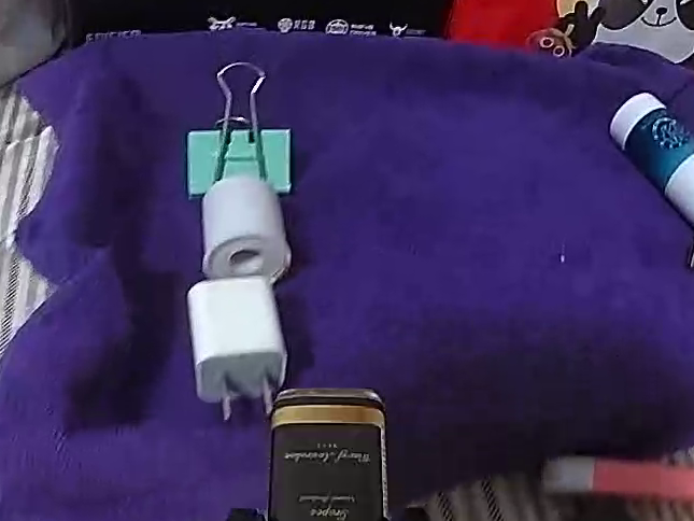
[request] For a viewer looking at a mirror reflection of this photo, which item sits on the left-hand side, the white round adapter or the blue-and-white bottle located at 675,154?
[a] the blue-and-white bottle
[b] the white round adapter
[reply] [a] the blue-and-white bottle
[request] Suppose a robot labels objects in order along a horizontal pass, and the blue-and-white bottle located at 675,154 gets a later label than the green binder clip. Did it start at the right or left?
[a] right
[b] left
[reply] [b] left
[request] If a laser pointer's dot moved from the pink tube to the white round adapter on a screen displaying this picture, would it travel left or right?
[a] left
[b] right
[reply] [a] left
[request] Which sideways nudge to the white plug is the risky one with the pink tube nearby, left or right from the camera's view?
[a] right
[b] left
[reply] [a] right
[request] To find the green binder clip in a copy of this photo rotated 180 degrees, should you look on the right or left?
[a] right
[b] left
[reply] [a] right
